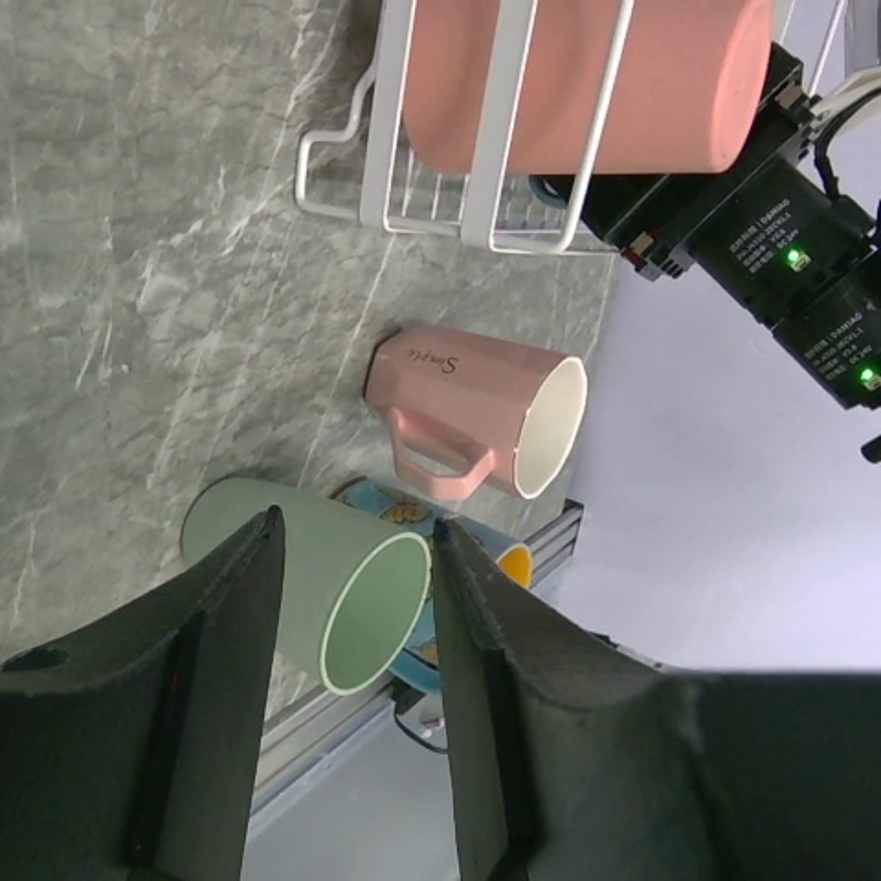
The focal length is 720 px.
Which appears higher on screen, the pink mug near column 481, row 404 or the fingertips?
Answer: the pink mug near column 481, row 404
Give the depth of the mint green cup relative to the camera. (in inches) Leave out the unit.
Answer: 11.4
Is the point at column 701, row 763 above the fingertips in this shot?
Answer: no
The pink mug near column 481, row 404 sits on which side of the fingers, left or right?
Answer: right
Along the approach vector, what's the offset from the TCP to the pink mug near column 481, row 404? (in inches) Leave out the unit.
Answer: 6.8
